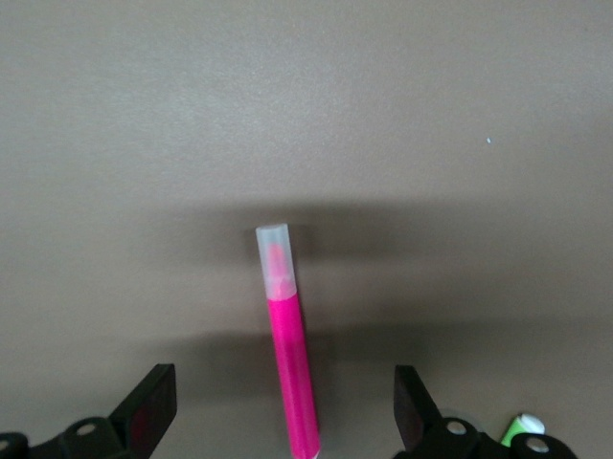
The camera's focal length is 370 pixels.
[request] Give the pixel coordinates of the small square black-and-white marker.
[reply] Not in view
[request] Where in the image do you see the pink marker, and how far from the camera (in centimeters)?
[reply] (x=287, y=336), 19 cm
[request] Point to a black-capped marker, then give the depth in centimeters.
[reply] Can't see any black-capped marker
